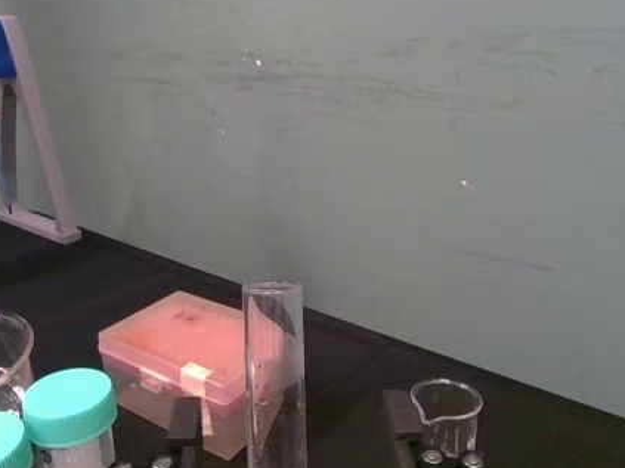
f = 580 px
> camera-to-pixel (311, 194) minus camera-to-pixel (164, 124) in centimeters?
-15 centimetres
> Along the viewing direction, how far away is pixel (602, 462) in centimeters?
37 centimetres
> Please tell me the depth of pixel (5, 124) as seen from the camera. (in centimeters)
71 centimetres
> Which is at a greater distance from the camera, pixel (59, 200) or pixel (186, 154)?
pixel (186, 154)
